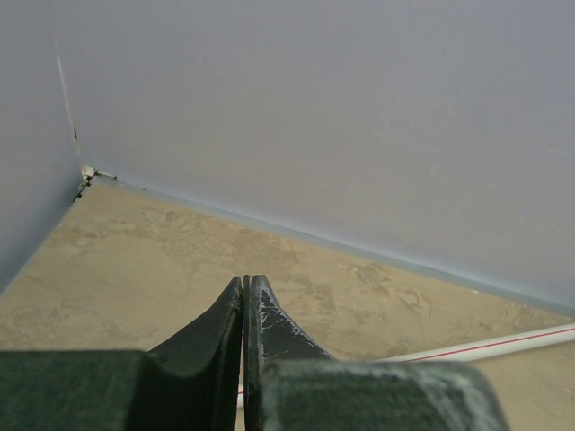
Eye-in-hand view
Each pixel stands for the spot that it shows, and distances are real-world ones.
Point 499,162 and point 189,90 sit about 42.9 centimeters from each other.
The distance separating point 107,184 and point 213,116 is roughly 24.4 centimeters.
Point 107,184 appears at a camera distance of 64.9 centimeters.
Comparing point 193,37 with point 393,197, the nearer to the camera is point 193,37.
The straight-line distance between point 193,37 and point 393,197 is 36.0 centimeters.
